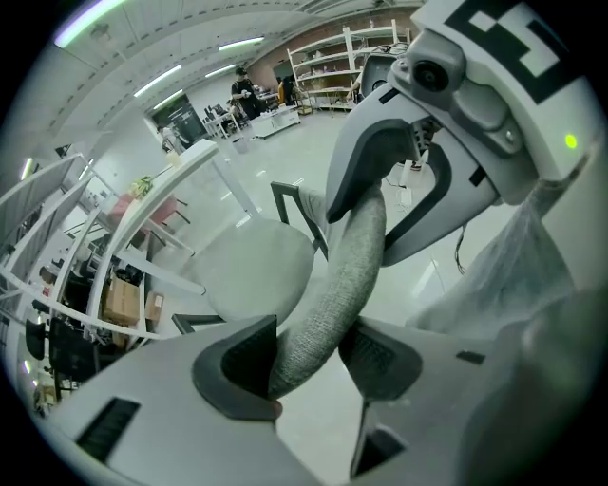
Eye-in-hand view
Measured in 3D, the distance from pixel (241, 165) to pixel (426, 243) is 262.1 centimetres.
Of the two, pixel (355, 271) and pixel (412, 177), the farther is pixel (412, 177).
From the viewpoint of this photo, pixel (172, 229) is 166.0 centimetres away.
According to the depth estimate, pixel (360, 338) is 7.8 centimetres from the camera.
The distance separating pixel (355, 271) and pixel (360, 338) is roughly 4.5 centimetres.
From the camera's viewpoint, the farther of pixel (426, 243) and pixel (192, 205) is pixel (192, 205).
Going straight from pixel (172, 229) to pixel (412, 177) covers 311.4 centimetres.
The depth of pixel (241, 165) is 207.5 centimetres.
